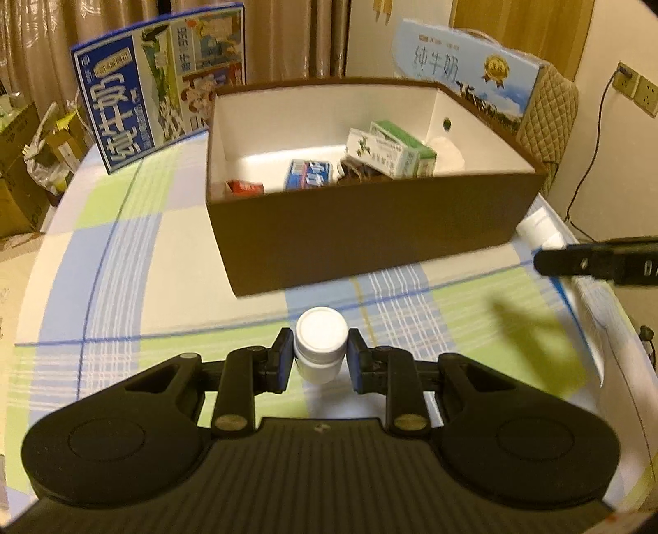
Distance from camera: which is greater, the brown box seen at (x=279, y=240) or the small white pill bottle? the brown box
